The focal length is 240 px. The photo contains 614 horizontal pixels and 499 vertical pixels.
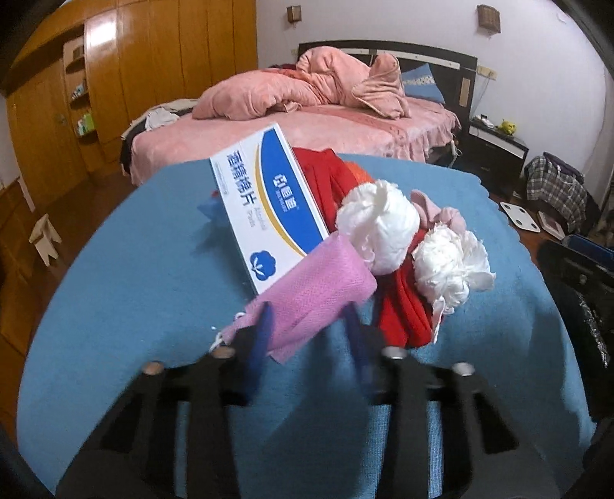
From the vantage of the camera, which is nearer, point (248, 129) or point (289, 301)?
point (289, 301)

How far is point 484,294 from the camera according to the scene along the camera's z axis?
16.3 cm

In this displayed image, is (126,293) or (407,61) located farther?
(407,61)

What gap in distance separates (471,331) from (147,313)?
0.254 m

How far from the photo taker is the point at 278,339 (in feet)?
0.377

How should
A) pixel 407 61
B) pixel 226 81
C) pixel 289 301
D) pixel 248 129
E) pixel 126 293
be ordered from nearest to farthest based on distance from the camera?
pixel 289 301, pixel 126 293, pixel 248 129, pixel 226 81, pixel 407 61

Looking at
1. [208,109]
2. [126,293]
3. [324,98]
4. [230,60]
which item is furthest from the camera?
[230,60]

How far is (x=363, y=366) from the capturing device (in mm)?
73

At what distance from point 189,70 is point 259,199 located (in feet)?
10.413

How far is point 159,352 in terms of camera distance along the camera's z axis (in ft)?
0.432

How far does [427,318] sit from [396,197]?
79mm

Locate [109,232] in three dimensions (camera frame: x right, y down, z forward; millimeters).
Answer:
(-270, -28, 234)

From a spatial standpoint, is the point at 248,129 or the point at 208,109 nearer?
the point at 248,129

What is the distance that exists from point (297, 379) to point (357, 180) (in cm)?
17.7

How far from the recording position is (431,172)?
32.7 cm

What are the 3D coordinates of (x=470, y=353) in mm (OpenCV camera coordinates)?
(116, 72, 128)

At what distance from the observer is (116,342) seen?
0.429ft

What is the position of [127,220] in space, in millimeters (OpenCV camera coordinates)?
(-249, -44, 252)

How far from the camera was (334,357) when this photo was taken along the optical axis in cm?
13.5

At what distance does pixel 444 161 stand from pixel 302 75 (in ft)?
3.431

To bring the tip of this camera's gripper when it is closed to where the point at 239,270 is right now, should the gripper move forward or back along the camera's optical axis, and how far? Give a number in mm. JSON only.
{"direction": "forward", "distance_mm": 57}

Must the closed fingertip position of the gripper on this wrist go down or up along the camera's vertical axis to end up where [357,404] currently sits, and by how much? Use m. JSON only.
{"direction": "down", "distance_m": 0.052}

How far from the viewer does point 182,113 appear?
1149mm

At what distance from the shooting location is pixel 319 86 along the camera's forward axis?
962 millimetres

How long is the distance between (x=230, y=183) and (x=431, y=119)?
1.385 meters

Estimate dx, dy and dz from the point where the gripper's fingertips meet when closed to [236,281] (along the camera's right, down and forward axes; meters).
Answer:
(-0.057, -0.012, 0.049)

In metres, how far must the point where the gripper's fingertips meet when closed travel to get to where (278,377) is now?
0.043
